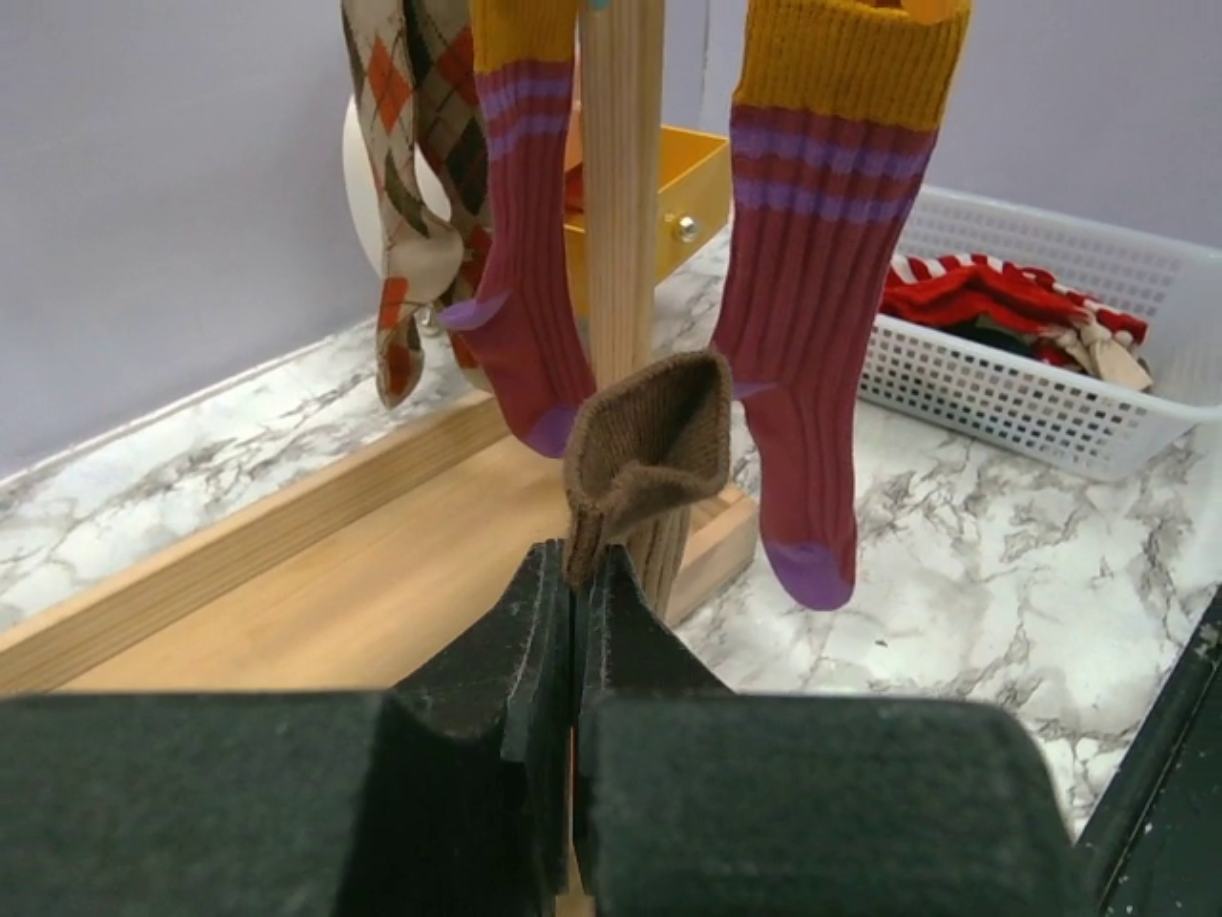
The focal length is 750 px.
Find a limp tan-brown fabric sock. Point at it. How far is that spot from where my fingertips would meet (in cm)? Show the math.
Where the fingertips would meet: at (583, 562), depth ≈ 14.9 cm
Limp tan-brown fabric sock: at (659, 415), depth ≈ 14.5 cm
Ahead = object depth − fingertip depth = 14.5 − 14.9 = -0.4 cm
Right of the fingertips ≈ 1.5 cm
Down from the fingertips ≈ -2.9 cm
Distance = √(ahead² + right² + down²) = √((-0.4)² + 1.5² + (-2.9)²) = 3.3 cm
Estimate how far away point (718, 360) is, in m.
0.147
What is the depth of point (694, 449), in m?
0.147
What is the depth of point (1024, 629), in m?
0.485
